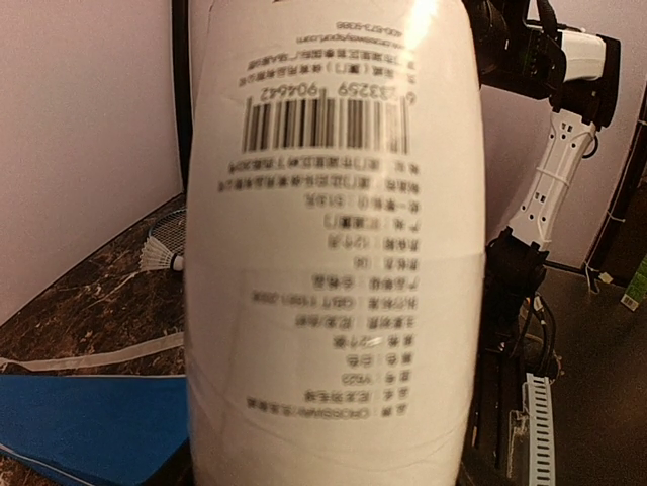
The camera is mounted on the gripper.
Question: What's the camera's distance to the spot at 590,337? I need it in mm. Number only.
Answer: 458

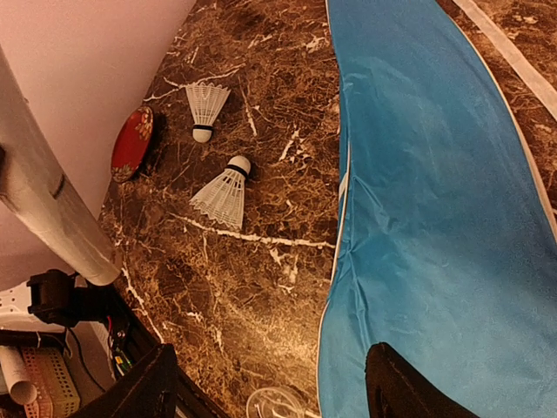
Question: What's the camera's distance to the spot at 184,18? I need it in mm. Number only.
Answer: 619

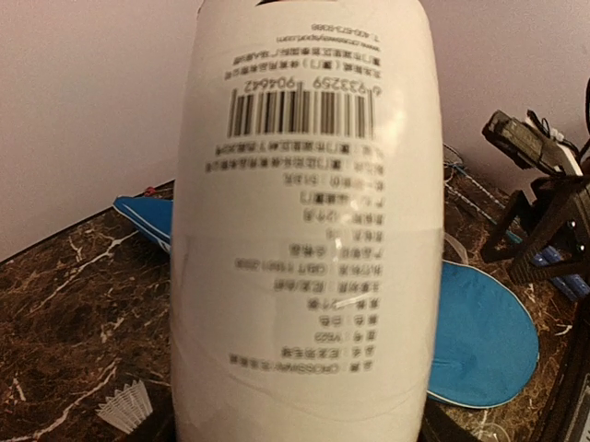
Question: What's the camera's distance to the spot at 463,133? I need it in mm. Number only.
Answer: 745

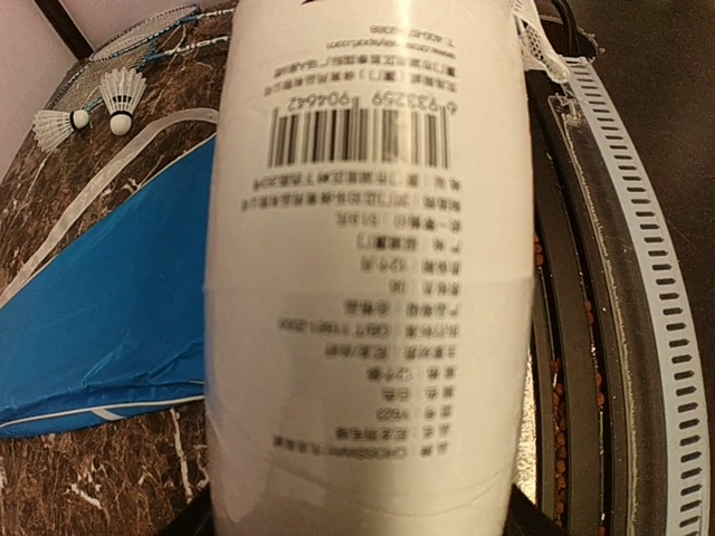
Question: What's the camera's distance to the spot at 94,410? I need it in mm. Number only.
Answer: 232

